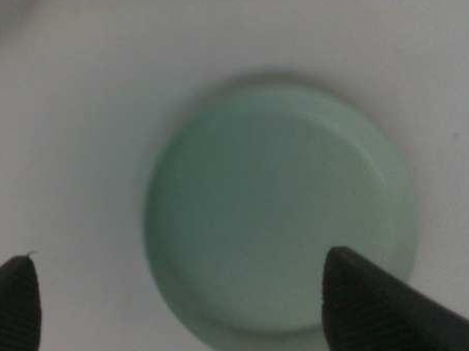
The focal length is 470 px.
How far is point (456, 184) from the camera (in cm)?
32.8
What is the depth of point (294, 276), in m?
0.31
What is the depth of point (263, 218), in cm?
31.7
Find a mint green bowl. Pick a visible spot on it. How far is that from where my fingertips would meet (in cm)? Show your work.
Where the fingertips would meet: at (181, 287), depth ≈ 11.9 cm
Mint green bowl: at (280, 209), depth ≈ 31.7 cm
Forward = object depth - fingertip depth = 31.7 - 11.9 = 19.8 cm
Right of the fingertips ≈ 7.4 cm
Down from the fingertips ≈ -0.2 cm
Total distance = √(forward² + right² + down²) = √(19.8² + 7.4² + (-0.2)²) = 21.1 cm
